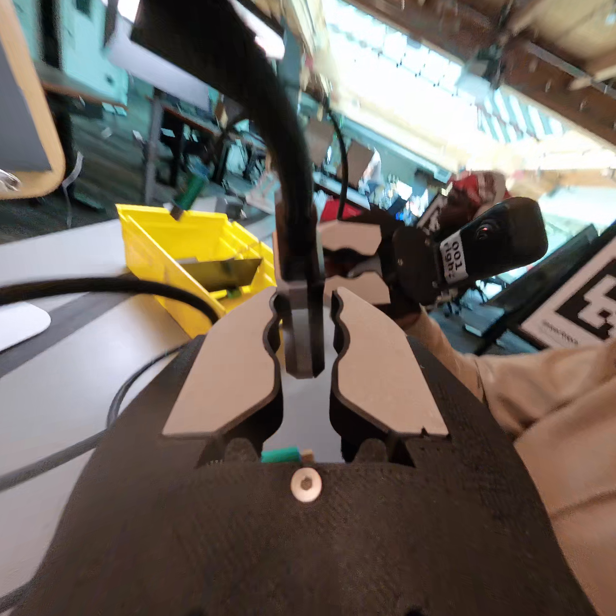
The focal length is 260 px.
[request] Estimate depth: the spot at pixel <94, 187>. I need it in m. Return JSON.
[reply] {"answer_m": 2.2}
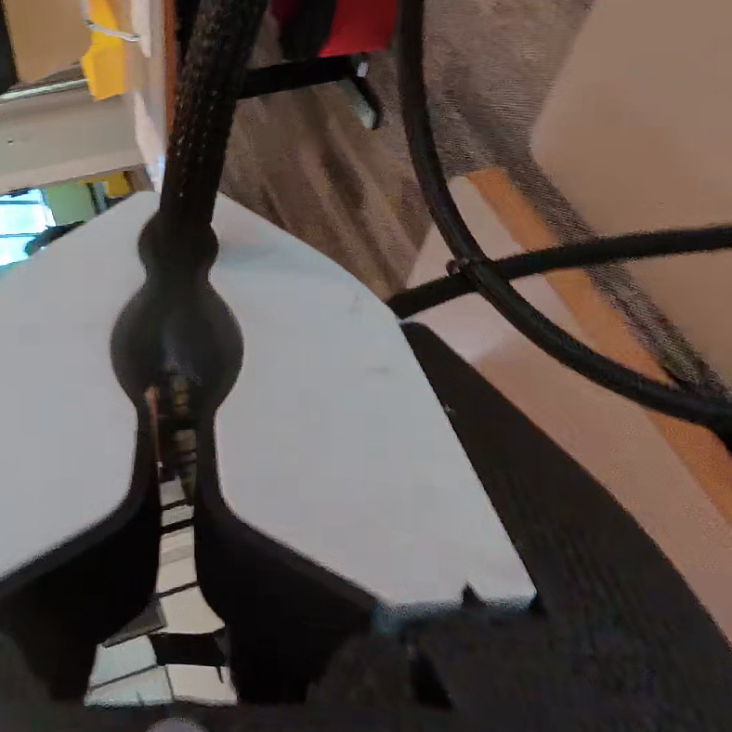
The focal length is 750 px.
[request] Estimate depth: the spot at pixel <32, 26>. I need it in m. Return JSON.
[reply] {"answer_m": 1.6}
